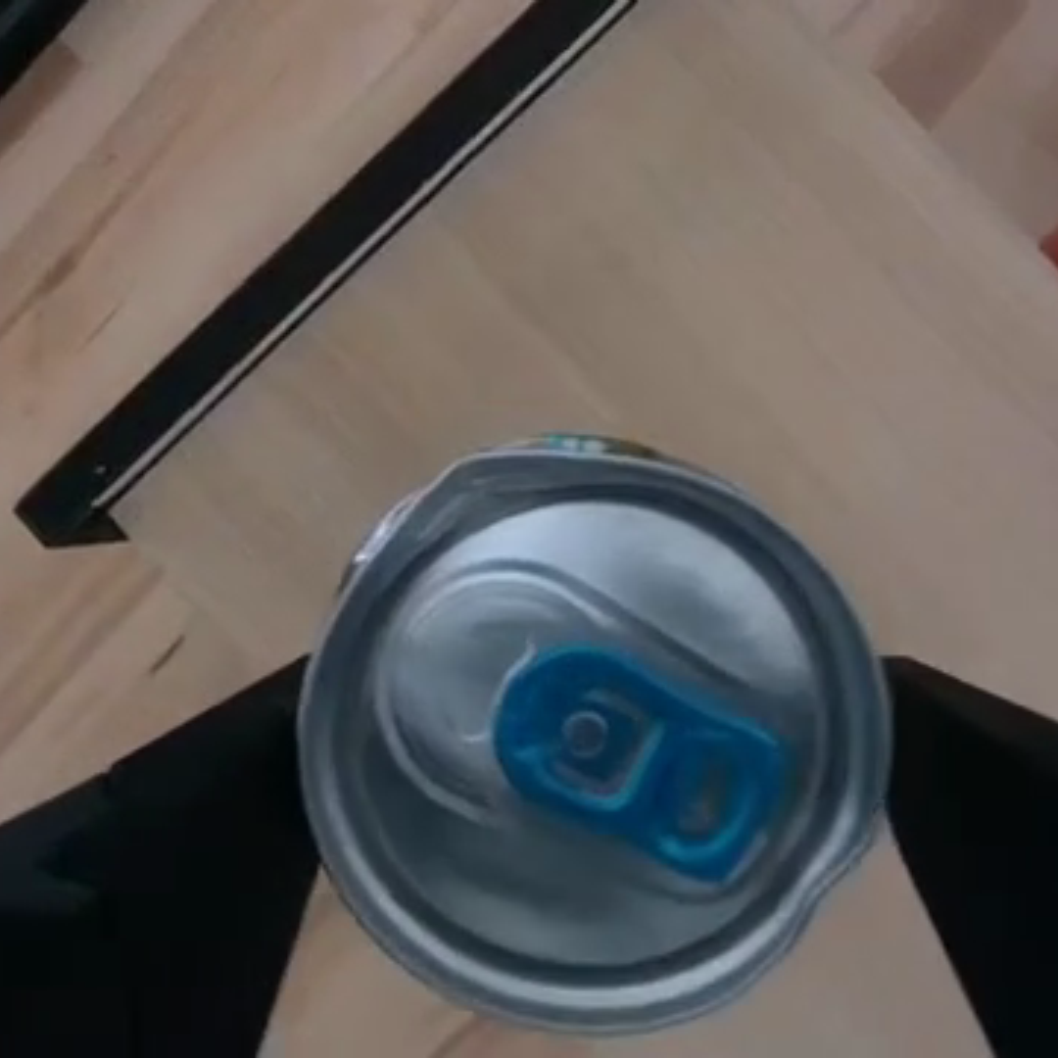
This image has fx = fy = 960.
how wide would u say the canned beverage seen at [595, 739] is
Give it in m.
0.056 m
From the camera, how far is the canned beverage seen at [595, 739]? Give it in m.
0.091 m
